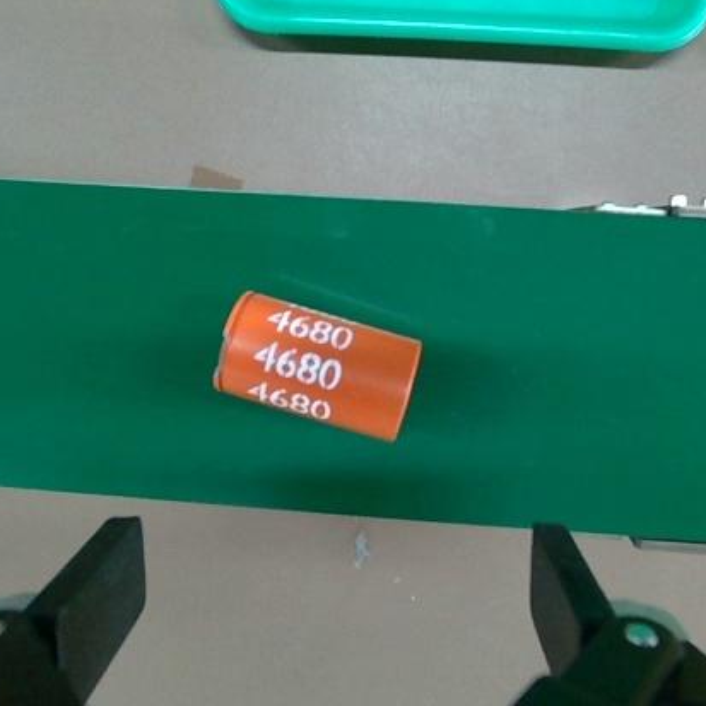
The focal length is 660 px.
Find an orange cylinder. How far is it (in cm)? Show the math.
Position in the image: (298, 359)
Edges: (225, 338), (408, 392)
Apparent size = sqrt((408 - 225)**2 + (392 - 338)**2) = 191 px
Real size ~ 6.8 cm
Depth = focal length * real size / apparent size = 660 * 6.8 / 191 = 23.5 cm
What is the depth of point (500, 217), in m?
0.295
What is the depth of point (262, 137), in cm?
36.6
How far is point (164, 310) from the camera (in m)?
0.306
